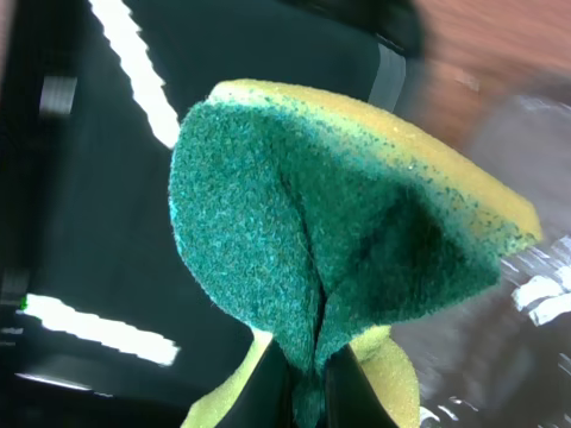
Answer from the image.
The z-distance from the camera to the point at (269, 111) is ten centimetres.
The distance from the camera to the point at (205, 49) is twenty-one centimetres.
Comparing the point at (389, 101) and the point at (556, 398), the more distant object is the point at (556, 398).
